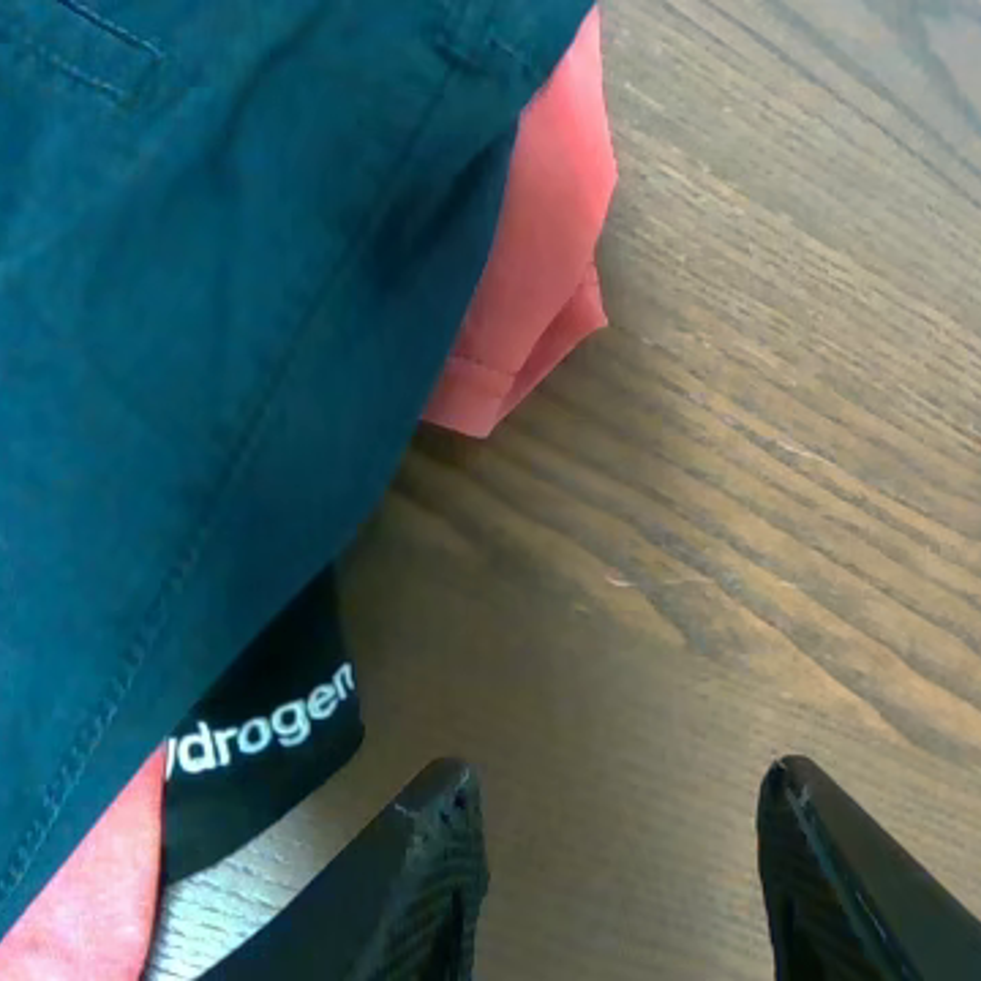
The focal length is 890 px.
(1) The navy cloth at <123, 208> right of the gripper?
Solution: No
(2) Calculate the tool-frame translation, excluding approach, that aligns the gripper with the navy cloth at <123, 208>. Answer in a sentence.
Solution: To line the gripper up with the navy cloth at <123, 208> in its own frame, it should move 9.8 cm to the left and 4.7 cm up.
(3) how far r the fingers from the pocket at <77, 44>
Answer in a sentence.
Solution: The gap between the jaw tips and the pocket at <77, 44> is about 18.6 cm.
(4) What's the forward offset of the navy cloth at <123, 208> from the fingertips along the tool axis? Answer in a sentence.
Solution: The fingertips would draw even with the navy cloth at <123, 208> after a forward move of 10.8 cm.
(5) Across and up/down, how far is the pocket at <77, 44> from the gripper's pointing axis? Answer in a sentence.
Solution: Aligning the claw with the pocket at <77, 44> in the gripper frame takes 11.1 cm to the left and 7.6 cm up.
